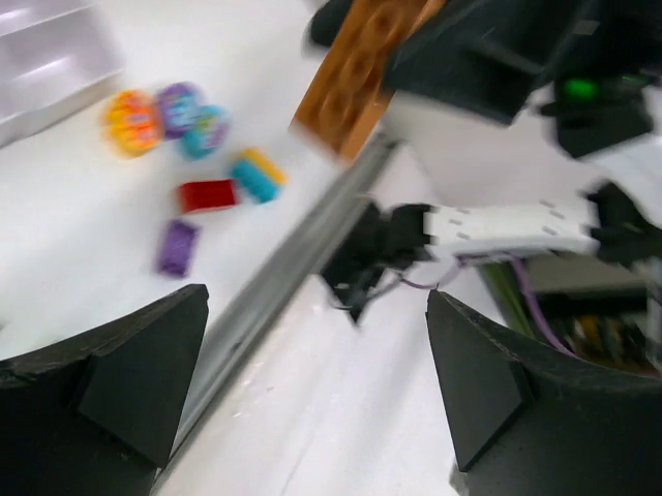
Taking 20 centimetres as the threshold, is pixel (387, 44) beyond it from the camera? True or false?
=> false
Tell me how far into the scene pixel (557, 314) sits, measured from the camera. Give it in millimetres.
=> 3494 millimetres from the camera.
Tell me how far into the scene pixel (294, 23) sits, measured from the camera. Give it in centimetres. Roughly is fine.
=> Close to 66 centimetres.
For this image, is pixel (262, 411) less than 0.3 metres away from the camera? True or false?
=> false
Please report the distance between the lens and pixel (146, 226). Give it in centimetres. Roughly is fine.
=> That's 43 centimetres.
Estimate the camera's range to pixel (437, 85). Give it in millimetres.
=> It's 154 millimetres away.
